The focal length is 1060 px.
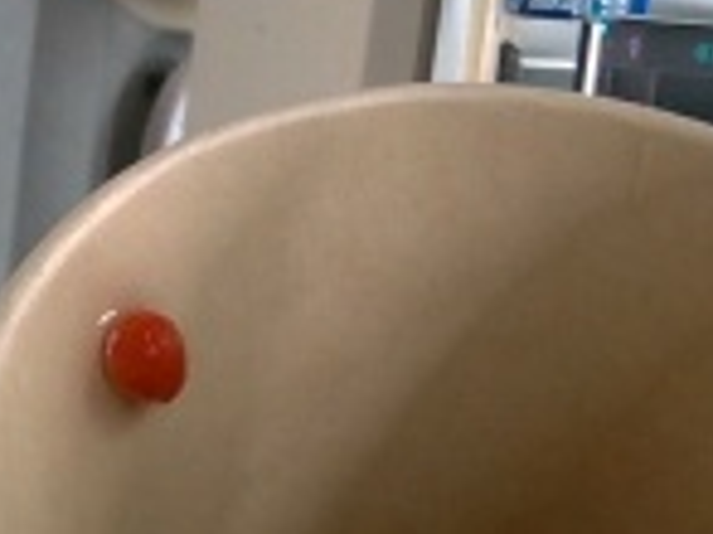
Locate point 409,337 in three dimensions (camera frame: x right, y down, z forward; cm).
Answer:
(0.6, 0.8, 11.6)

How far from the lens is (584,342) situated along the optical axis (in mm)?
115

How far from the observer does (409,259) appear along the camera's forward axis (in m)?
0.109

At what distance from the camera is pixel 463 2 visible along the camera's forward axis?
1437 mm

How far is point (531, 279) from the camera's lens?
0.367 ft

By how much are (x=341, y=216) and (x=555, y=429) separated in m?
0.042

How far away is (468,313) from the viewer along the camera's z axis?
4.56 inches

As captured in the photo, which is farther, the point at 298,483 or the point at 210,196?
the point at 298,483

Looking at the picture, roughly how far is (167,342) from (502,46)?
1569 mm

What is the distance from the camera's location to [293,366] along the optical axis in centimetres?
11.0

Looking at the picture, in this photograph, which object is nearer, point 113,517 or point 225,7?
point 113,517

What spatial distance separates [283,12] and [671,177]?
146.3 centimetres

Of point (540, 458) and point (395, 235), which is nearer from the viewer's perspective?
point (395, 235)

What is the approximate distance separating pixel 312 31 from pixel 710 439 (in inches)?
56.76

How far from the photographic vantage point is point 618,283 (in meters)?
0.108

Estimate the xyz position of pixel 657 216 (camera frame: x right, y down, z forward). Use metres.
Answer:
(0.028, -0.005, 0.100)

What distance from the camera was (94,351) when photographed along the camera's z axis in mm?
86

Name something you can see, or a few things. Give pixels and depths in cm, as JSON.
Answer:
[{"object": "paper cup", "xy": [516, 521], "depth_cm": 13.5}]
